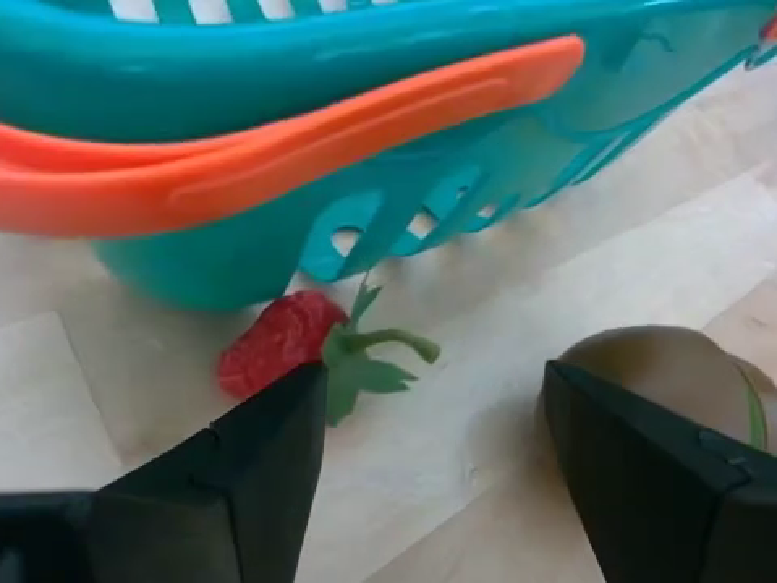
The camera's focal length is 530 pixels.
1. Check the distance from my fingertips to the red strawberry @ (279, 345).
approx. 3.8 cm
